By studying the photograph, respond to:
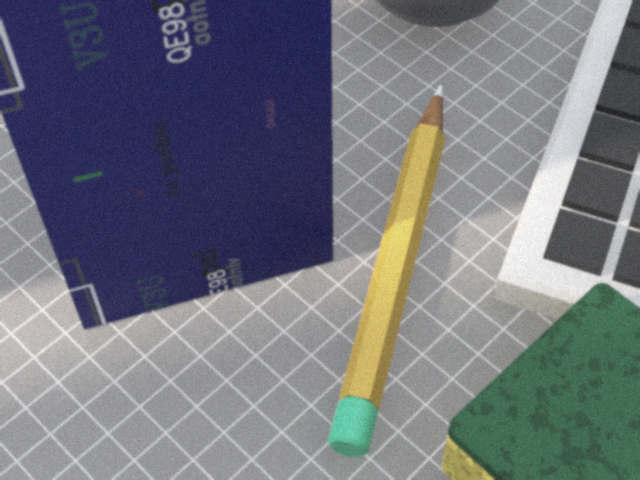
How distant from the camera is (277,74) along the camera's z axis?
0.242 meters

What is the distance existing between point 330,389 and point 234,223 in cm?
5.1

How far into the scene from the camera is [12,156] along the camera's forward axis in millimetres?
336

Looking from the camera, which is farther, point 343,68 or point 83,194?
point 343,68

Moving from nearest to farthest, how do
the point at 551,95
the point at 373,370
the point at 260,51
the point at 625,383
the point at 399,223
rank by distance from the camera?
1. the point at 260,51
2. the point at 625,383
3. the point at 373,370
4. the point at 399,223
5. the point at 551,95

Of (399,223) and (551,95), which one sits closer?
(399,223)

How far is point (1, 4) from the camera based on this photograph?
0.204m

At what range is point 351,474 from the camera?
0.275 meters

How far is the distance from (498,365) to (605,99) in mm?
89

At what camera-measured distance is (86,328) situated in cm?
29.9

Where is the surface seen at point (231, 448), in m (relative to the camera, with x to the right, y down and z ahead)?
(-0.023, 0.054, 0.279)

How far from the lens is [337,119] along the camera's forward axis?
343 millimetres

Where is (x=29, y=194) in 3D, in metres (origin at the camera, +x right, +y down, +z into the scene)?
(-0.087, -0.014, 0.327)

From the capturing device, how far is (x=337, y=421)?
273mm

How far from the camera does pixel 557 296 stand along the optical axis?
11.40 inches

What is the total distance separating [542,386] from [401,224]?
69 mm

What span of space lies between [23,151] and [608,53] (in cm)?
18.8

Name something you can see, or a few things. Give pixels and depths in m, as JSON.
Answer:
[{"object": "pencil", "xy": [388, 287], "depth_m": 0.295}]
